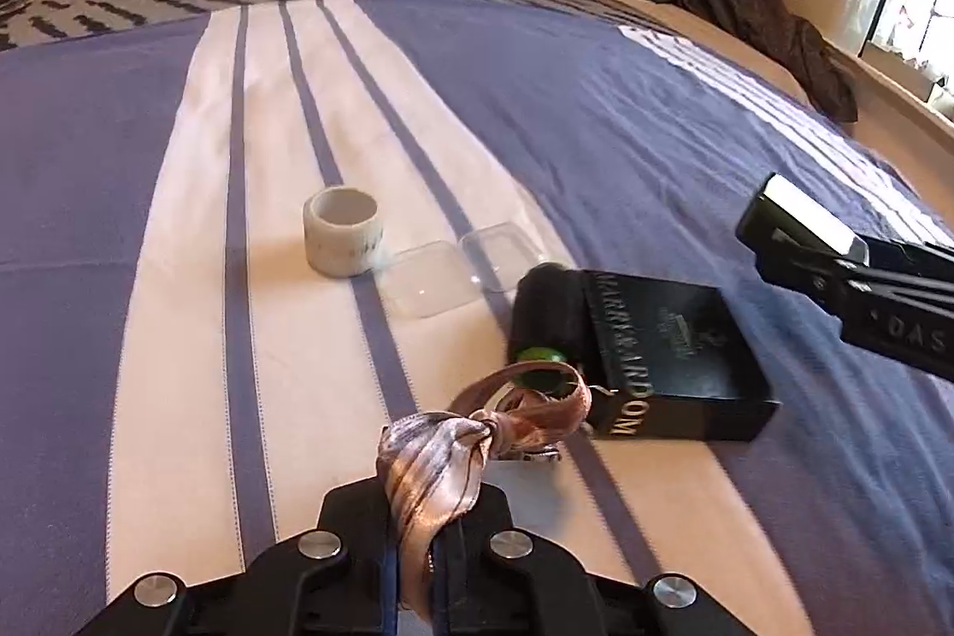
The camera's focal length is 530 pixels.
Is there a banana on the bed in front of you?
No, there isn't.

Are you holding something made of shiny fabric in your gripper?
Yes, a knotted piece of shiny fabric is held between your jaws.

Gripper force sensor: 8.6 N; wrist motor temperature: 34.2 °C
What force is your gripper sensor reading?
The gripper force sensor reads 8.6 N.

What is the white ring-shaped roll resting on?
The striped bedding.

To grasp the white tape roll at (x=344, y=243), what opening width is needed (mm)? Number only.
32

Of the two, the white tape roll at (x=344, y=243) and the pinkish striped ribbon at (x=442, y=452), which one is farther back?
white tape roll

